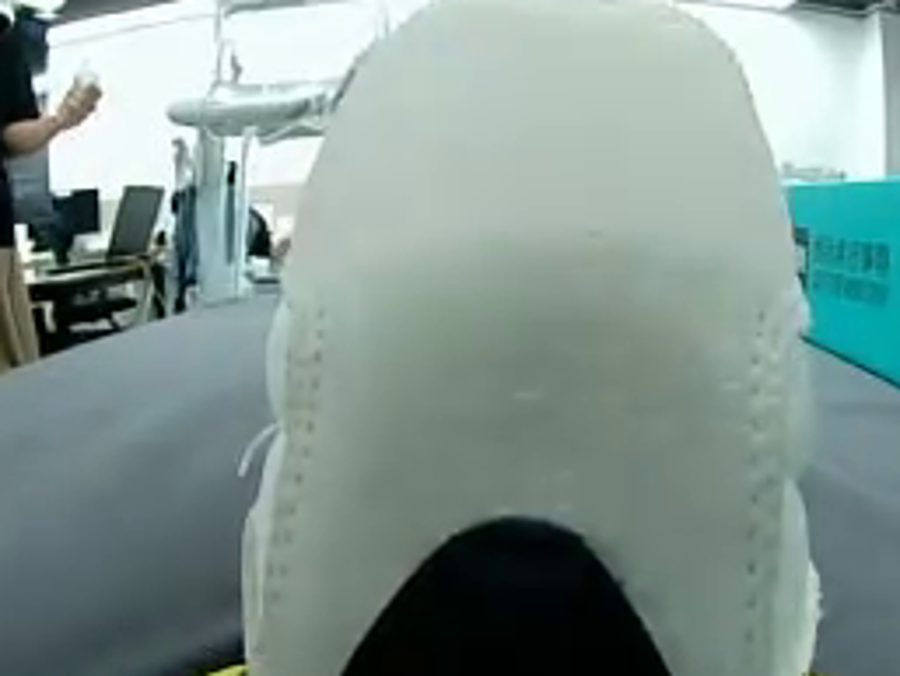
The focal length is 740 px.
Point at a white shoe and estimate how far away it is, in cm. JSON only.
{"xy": [541, 302], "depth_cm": 7.7}
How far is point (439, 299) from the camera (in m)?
0.078
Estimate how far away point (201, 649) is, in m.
0.161
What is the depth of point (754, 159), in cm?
8.3
